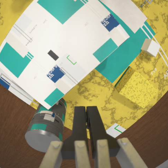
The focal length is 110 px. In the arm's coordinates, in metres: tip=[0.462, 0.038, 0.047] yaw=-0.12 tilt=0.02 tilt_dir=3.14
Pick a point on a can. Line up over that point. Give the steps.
Can: at (46, 126)
Where the gripper would land: (81, 67)
Gap right in the image ≈ -0.056 m
Gap up in the image ≈ -0.063 m
Image right, in the arm's axes = (cos(yaw), sin(yaw)) = (cos(-0.12), sin(-0.12)) = (0.993, -0.120)
Image up, in the arm's axes = (-sin(yaw), cos(yaw)) = (0.120, 0.993)
Move = gap right · image right + gap up · image up = -0.056 · (0.993, -0.120) + (-0.063) · (0.120, 0.993) = (-0.063, -0.056) m
New position = tip + move = (0.462, 0.038) + (-0.063, -0.056) = (0.399, -0.018) m
Length of the move = √((-0.063)² + (-0.056)²) = 0.084 m
Lined up before moving (within 0.02 m)? 0.084 ≥ 0.02, so no
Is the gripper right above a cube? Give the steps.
Cube: at (150, 47)
Where the gripper would land: (81, 67)
Gap right in the image ≈ 0.141 m
Gap up in the image ≈ 0.059 m
Image right, in the arm's axes = (cos(yaw), sin(yaw)) = (cos(-0.12), sin(-0.12)) = (0.993, -0.120)
Image up, in the arm's axes = (-sin(yaw), cos(yaw)) = (0.120, 0.993)
Move = gap right · image right + gap up · image up = 0.141 · (0.993, -0.120) + 0.059 · (0.120, 0.993) = (0.147, 0.042) m
New position = tip + move = (0.462, 0.038) + (0.147, 0.042) = (0.609, 0.080) m
Length of the move = √(0.147² + 0.042²) = 0.153 m
Lined up (within 0.02 m)? 0.153 ≥ 0.02, so no
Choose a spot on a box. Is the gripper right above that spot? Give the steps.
Box: at (58, 46)
Where the gripper would land: (81, 67)
Gap right in the image ≈ -0.033 m
Gap up in the image ≈ 0.054 m
Image right, in the arm's axes = (cos(yaw), sin(yaw)) = (cos(-0.12), sin(-0.12)) = (0.993, -0.120)
Image up, in the arm's axes = (-sin(yaw), cos(yaw)) = (0.120, 0.993)
Move = gap right · image right + gap up · image up = -0.033 · (0.993, -0.120) + 0.054 · (0.120, 0.993) = (-0.026, 0.058) m
New position = tip + move = (0.462, 0.038) + (-0.026, 0.058) = (0.436, 0.096) m
Length of the move = √((-0.026)² + 0.058²) = 0.064 m
Lined up (within 0.02 m)? 0.064 ≥ 0.02, so no
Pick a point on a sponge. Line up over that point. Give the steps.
Sponge: at (135, 88)
Where the gripper would land: (81, 67)
Gap right in the image ≈ 0.116 m
Gap up in the image ≈ -0.029 m
Image right, in the arm's axes = (cos(yaw), sin(yaw)) = (cos(-0.12), sin(-0.12)) = (0.993, -0.120)
Image up, in the arm's axes = (-sin(yaw), cos(yaw)) = (0.120, 0.993)
Move = gap right · image right + gap up · image up = 0.116 · (0.993, -0.120) + (-0.029) · (0.120, 0.993) = (0.112, -0.043) m
New position = tip + move = (0.462, 0.038) + (0.112, -0.043) = (0.574, -0.005) m
Length of the move = √(0.112² + (-0.043)²) = 0.120 m
Lined up before moving (within 0.02 m)? 0.120 ≥ 0.02, so no
